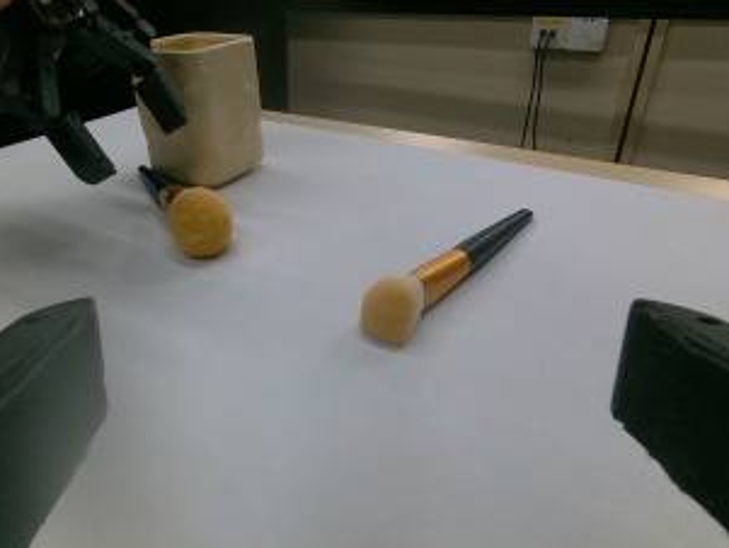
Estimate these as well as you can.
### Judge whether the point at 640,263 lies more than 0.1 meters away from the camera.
yes

